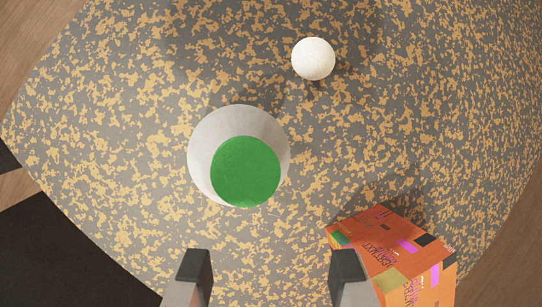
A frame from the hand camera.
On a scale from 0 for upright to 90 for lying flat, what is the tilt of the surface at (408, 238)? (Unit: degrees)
Around 0 deg.
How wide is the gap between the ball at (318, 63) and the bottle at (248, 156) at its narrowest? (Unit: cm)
Around 5.3 centimetres.
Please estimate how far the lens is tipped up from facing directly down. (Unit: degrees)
Around 13 deg.
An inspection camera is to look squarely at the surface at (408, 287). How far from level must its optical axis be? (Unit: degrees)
Around 89 deg.
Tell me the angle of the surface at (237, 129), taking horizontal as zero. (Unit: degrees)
Around 59 deg.
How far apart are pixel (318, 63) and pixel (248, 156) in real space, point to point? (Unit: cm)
Around 14.0 centimetres.
